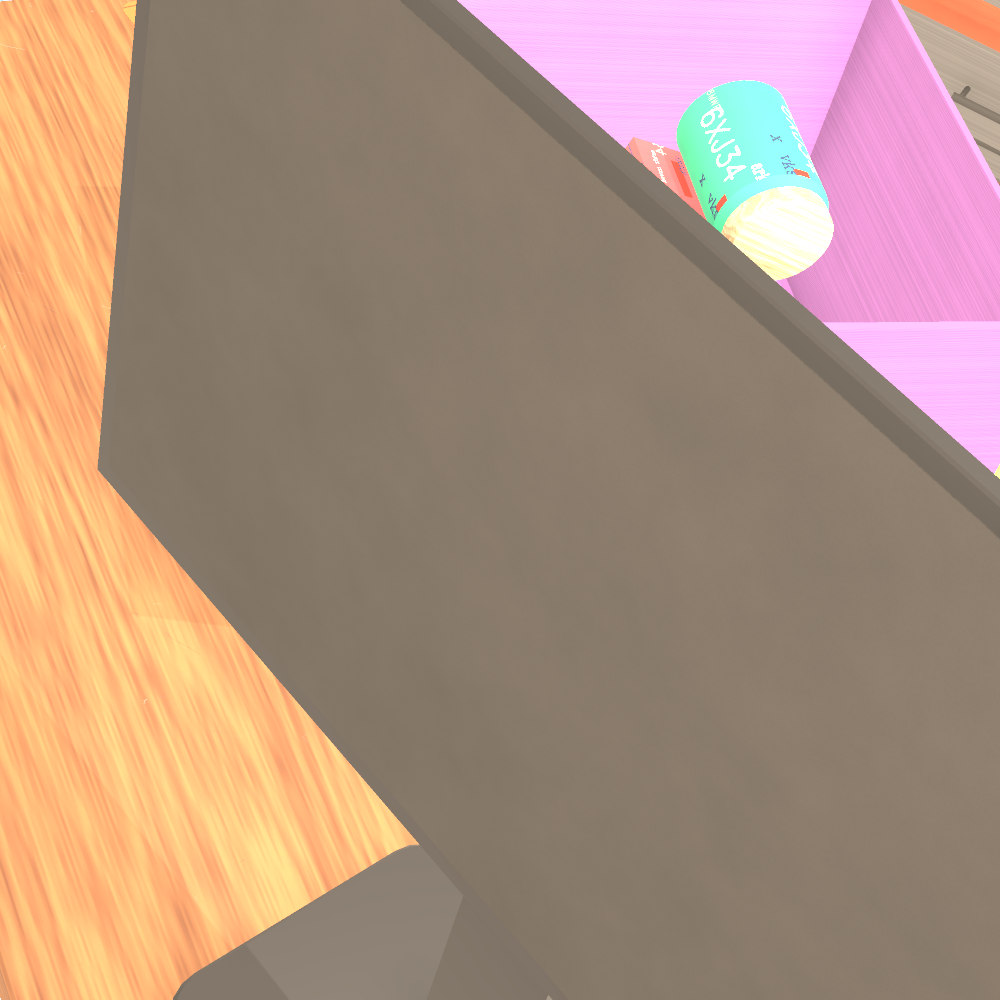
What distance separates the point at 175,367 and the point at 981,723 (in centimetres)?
40.7

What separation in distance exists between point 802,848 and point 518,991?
24.2 centimetres

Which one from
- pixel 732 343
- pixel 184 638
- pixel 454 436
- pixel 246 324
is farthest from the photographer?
pixel 184 638

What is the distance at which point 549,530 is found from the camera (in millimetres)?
697

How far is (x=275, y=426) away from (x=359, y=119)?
0.163m

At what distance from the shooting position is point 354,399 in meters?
0.760

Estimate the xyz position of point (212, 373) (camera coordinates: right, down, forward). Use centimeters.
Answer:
(-11.6, -5.1, 83.5)

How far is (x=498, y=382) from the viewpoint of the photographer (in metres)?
0.686

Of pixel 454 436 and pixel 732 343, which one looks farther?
pixel 454 436

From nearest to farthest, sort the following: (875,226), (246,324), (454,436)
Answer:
(454,436) → (246,324) → (875,226)

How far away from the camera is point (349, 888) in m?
1.000

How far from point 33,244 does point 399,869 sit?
0.481m

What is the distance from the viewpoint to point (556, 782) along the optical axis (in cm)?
75.6

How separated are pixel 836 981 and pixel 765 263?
57.6cm

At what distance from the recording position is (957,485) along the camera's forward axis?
1.791ft

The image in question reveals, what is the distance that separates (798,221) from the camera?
3.766 ft

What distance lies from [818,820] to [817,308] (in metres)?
0.734

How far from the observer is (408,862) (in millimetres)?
1016

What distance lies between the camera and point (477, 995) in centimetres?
89.3

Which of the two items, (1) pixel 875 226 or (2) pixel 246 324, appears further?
(1) pixel 875 226

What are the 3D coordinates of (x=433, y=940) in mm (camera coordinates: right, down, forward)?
(-32, 210, 990)

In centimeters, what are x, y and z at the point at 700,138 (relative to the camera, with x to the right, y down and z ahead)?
(11.4, -20.6, 118.5)

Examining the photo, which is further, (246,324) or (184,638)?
(184,638)
